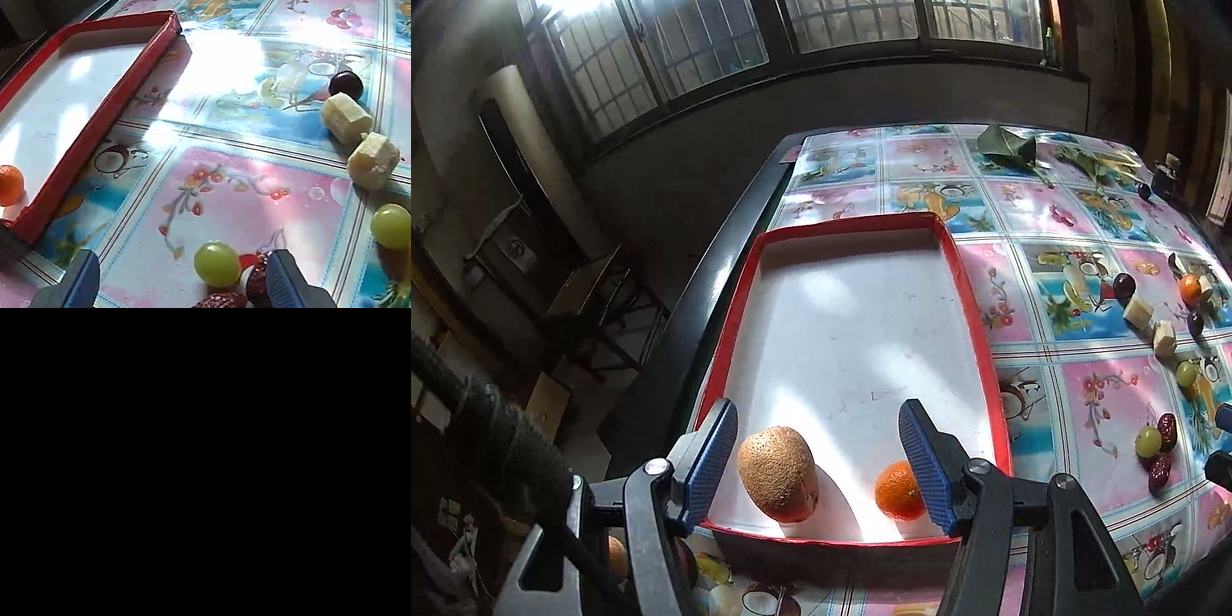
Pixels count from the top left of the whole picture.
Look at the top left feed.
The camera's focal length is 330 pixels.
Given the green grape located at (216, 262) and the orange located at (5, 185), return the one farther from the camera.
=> The orange.
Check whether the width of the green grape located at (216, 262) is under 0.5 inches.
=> No.
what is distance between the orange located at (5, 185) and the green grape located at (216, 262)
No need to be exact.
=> Approx. 8 inches.
